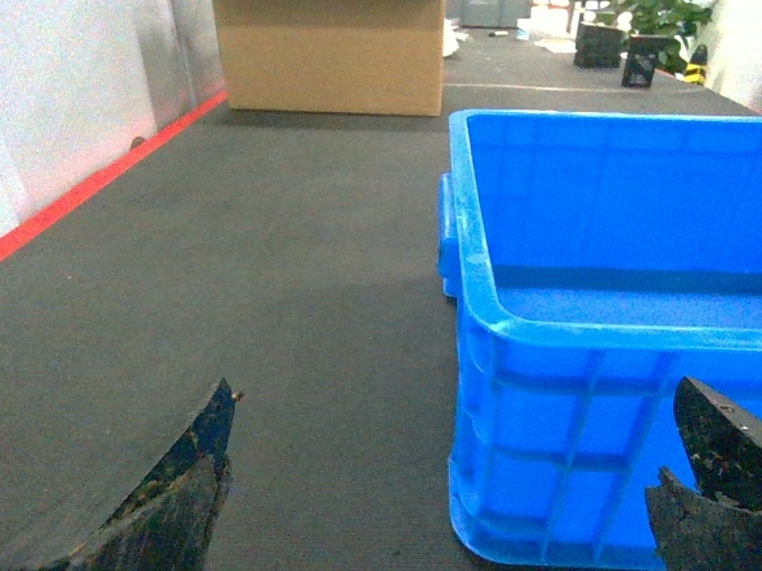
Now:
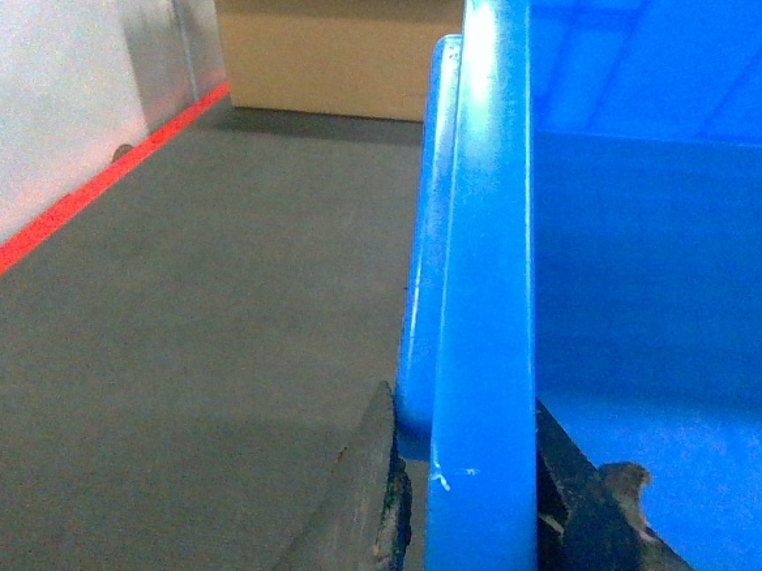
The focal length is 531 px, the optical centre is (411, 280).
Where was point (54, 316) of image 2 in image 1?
[114, 241]
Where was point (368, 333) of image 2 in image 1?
[376, 242]
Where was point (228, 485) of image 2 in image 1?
[284, 325]
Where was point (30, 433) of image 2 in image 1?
[119, 305]
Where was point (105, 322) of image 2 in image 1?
[158, 243]
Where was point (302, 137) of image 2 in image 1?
[296, 128]
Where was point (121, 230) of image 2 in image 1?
[154, 190]
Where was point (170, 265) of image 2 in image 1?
[202, 209]
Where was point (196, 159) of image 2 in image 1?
[206, 144]
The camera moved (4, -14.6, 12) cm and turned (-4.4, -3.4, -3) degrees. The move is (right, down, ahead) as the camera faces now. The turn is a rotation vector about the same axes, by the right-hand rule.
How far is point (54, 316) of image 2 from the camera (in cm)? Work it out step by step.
Match in image 1: (114, 241)
Lens distortion: small
With the camera's turn undone = (114, 241) rotated by (4.4, 3.4, 3) degrees = (155, 187)
Parallax in y = 187 - 316 = -129 px
Pixels from centre = 187 - 280 = -93 px
Depth = (focal length * move down - pixels from centre * move ahead) / parallax = (531 * (-14.6) - (-93) * 12) / (-129) = (-7752.6 - (-1116)) / (-129) = -6636.6 / (-129) = 51.4 cm
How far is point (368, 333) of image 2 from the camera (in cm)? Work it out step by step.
Match in image 1: (376, 242)
Lens distortion: small
With the camera's turn undone = (376, 242) rotated by (4.4, 3.4, 3) degrees = (411, 200)
Parallax in y = 200 - 333 = -133 px
Pixels from centre = 200 - 280 = -80 px
Depth = (focal length * move down - pixels from centre * move ahead) / parallax = (531 * (-14.6) - (-80) * 12) / (-133) = (-7752.6 - (-960)) / (-133) = -6792.6 / (-133) = 51.1 cm
